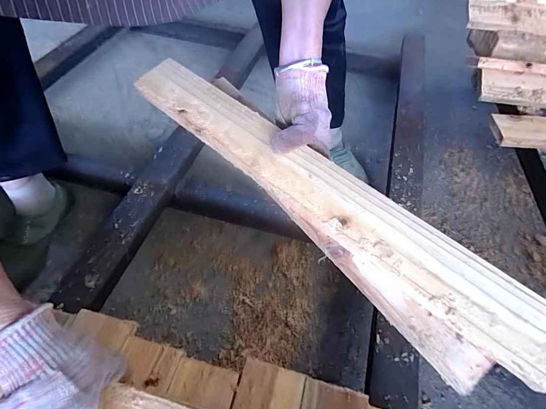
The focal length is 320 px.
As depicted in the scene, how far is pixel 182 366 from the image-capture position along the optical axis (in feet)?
1.276

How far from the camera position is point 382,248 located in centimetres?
33.0

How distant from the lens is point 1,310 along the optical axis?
0.948 ft

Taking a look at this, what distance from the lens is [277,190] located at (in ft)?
1.231

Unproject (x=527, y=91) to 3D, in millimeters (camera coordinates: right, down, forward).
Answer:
(531, -237, 641)

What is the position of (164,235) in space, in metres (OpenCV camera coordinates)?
(-0.217, 0.062, 0.664)

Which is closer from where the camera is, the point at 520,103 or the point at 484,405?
the point at 484,405

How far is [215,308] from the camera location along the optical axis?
579 millimetres

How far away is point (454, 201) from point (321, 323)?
16.27 inches

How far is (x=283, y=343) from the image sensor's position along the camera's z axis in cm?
54.2

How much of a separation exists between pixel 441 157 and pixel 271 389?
67.1cm

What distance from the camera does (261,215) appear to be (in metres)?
0.618

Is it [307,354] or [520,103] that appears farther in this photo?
[520,103]

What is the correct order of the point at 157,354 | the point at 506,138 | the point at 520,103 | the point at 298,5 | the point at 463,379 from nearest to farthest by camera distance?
the point at 463,379 < the point at 298,5 < the point at 157,354 < the point at 506,138 < the point at 520,103

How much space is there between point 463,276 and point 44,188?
2.331 ft

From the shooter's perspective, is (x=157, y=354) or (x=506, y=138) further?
(x=506, y=138)

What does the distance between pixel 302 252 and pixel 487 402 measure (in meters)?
0.369

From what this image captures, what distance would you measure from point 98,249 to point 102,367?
0.848 feet

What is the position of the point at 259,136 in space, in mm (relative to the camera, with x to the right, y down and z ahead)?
(-17, -88, 413)

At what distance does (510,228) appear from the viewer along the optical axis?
66.1 centimetres

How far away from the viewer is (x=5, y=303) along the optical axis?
0.292 meters

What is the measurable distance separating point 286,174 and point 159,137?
1.805ft

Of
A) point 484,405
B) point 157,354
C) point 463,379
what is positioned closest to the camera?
point 463,379
